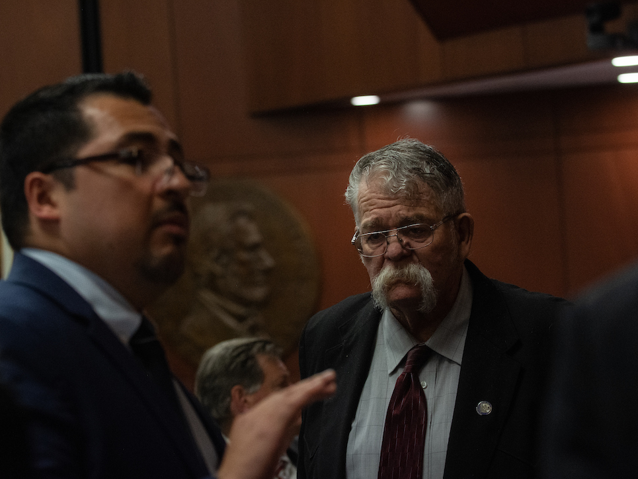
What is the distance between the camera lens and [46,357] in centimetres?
129

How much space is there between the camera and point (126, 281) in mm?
1505

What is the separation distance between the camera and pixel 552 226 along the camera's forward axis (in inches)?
217

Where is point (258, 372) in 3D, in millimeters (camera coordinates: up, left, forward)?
(-547, 250, 3208)

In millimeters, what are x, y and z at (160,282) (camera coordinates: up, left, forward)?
(-85, 312, 1529)

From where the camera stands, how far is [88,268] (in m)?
1.50

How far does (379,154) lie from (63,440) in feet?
3.98

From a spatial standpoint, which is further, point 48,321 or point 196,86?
point 196,86

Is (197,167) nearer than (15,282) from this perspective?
No

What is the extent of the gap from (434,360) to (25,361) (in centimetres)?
112

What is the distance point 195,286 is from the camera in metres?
6.08

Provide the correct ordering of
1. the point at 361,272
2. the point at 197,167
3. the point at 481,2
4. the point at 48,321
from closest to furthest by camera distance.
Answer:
the point at 48,321 < the point at 197,167 < the point at 361,272 < the point at 481,2

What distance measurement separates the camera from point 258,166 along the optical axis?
606cm

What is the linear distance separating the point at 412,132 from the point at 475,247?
93 centimetres

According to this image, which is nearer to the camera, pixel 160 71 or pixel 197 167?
pixel 197 167

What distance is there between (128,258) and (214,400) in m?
1.81

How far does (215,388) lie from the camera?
3183 mm

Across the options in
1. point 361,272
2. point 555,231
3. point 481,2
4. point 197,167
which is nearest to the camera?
point 197,167

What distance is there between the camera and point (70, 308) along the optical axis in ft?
4.57

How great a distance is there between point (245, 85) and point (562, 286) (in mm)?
2786

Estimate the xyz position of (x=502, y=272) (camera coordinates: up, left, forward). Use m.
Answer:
(-0.23, -1.28, 5.55)

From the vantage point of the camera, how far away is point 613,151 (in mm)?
5517

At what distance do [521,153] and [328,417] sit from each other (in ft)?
12.8
